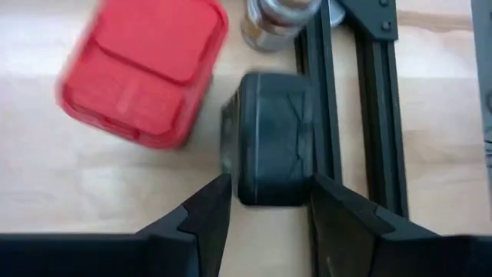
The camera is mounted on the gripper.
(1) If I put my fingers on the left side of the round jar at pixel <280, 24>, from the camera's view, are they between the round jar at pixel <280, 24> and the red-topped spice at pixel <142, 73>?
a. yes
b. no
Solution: a.
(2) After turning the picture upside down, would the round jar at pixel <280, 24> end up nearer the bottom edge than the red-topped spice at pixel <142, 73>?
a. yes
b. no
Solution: a.
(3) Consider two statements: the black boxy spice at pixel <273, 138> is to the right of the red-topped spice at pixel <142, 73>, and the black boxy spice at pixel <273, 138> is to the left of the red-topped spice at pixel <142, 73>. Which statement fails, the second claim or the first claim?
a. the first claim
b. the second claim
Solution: b.
